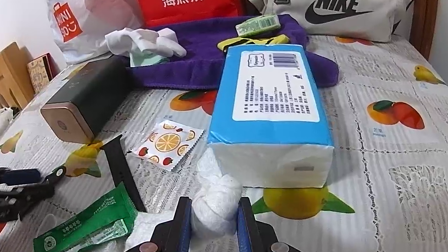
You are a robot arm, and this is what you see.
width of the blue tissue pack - 0.09 m.
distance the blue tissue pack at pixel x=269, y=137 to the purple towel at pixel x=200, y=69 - 0.17 m.
